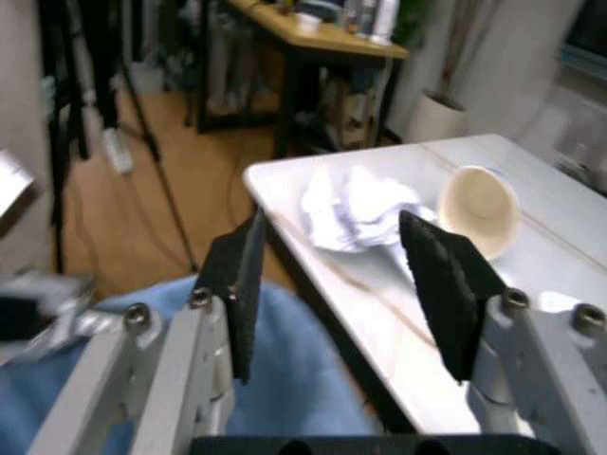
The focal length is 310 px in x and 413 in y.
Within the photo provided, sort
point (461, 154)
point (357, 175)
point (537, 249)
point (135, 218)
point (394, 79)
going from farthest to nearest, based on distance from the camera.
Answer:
point (394, 79)
point (135, 218)
point (461, 154)
point (537, 249)
point (357, 175)

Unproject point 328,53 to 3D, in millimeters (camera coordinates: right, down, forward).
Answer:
(114, -563, 1320)

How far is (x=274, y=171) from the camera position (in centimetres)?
41.4

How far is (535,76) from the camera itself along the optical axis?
80.20 inches

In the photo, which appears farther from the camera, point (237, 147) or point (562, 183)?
point (237, 147)

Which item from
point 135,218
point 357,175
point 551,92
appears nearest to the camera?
point 357,175

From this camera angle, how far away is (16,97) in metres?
0.510

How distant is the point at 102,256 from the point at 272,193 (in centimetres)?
119.5

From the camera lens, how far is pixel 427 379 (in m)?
0.251

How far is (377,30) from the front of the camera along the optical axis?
5.028ft

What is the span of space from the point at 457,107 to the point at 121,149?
7.472 feet

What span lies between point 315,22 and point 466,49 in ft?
5.065

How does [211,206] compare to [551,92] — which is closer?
[211,206]

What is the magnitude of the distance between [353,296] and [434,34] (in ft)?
9.009

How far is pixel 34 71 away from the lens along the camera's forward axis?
550 millimetres

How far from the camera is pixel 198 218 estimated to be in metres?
1.553

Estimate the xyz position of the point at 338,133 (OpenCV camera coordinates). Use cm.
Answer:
(26.5, -52.2, 226.4)

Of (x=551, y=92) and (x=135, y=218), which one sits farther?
(x=551, y=92)

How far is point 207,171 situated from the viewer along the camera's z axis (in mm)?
1852

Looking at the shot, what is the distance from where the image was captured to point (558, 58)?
182.9 centimetres

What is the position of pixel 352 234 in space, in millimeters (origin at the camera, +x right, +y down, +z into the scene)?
(52, 6, 316)

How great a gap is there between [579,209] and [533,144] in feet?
6.061

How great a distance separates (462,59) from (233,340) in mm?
2696
